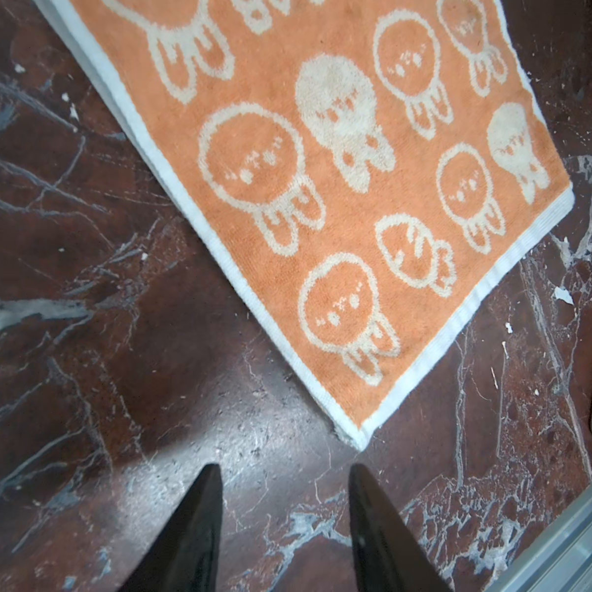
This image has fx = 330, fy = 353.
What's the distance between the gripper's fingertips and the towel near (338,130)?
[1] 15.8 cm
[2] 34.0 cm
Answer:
[1]
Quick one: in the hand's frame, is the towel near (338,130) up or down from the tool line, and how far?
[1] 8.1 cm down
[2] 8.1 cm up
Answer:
[2]
